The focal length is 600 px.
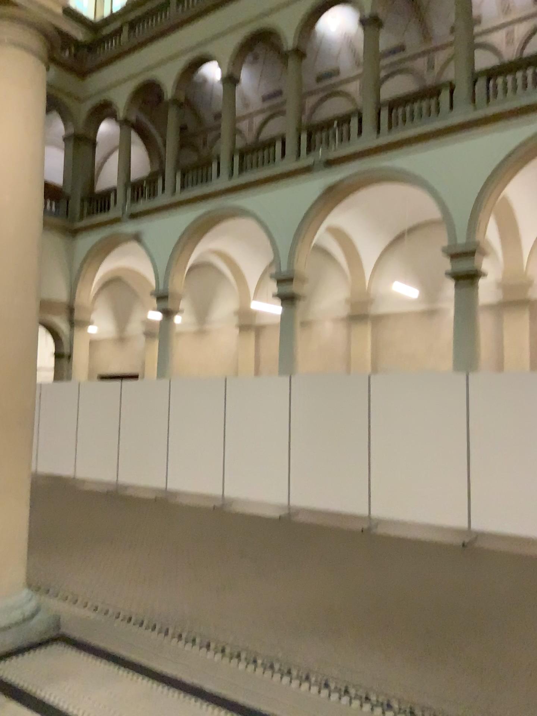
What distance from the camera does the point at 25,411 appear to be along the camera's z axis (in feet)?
13.0

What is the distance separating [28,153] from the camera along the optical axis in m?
4.05

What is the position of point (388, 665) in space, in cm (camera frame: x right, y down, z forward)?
(71, 185, 359)

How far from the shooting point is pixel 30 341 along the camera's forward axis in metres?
4.01

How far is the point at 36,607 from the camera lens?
381 cm

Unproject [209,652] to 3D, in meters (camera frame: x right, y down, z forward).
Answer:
(-0.37, 1.84, 3.73)

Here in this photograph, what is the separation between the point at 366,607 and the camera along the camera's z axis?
4.24m

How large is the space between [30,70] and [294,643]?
4.23 meters

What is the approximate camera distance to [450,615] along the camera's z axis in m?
4.08

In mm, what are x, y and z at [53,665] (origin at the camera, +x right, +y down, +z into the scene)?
(-1256, 1797, 3475)

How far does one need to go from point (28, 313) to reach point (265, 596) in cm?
264

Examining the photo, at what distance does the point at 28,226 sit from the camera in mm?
4043

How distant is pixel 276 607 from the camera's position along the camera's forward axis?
4.27 metres

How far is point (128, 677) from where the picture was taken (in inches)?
136
